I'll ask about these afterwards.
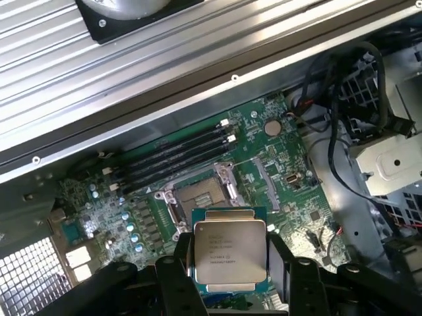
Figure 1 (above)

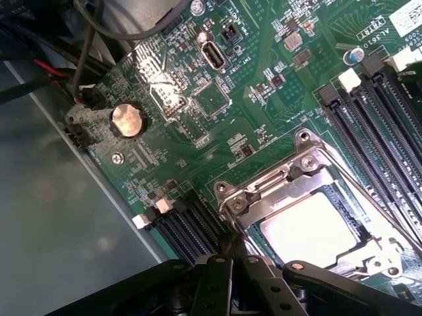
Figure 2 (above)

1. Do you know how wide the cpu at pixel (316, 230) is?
43 millimetres
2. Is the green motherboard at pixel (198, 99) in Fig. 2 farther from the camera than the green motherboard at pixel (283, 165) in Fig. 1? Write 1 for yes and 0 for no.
0
